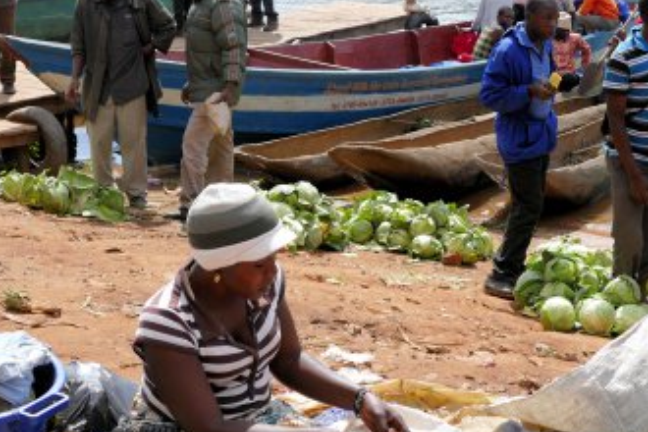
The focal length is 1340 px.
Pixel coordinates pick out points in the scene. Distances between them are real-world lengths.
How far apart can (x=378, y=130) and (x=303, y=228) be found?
13.4ft

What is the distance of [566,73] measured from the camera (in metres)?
14.1

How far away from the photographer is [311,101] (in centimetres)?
1272

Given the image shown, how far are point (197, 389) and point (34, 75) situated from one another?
8.41m

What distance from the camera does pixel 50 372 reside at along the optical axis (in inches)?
181

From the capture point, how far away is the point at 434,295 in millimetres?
7810

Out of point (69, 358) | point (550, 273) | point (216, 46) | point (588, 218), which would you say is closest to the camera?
point (69, 358)

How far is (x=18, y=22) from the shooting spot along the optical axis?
1572 centimetres

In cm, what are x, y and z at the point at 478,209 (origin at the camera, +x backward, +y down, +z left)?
(-1169, -6, -134)

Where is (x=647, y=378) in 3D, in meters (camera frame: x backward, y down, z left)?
(-5.08, 0.61, -1.22)

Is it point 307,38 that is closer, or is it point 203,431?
point 203,431

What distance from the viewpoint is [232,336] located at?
4.06m

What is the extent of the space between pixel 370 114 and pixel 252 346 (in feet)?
30.5

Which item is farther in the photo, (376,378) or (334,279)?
(334,279)

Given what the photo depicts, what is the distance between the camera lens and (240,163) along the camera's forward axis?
11551mm

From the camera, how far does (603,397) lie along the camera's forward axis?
16.6ft

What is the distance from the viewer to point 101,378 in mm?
4658

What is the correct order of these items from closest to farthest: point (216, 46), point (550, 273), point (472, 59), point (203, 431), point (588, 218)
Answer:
point (203, 431) → point (550, 273) → point (216, 46) → point (588, 218) → point (472, 59)

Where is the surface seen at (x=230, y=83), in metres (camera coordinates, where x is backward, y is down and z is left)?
(-9.17, -0.91, 0.64)

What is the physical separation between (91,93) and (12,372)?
17.4ft

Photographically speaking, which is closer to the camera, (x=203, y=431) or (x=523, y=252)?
(x=203, y=431)

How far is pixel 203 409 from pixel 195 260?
17.5 inches

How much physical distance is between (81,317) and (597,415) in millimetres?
2586
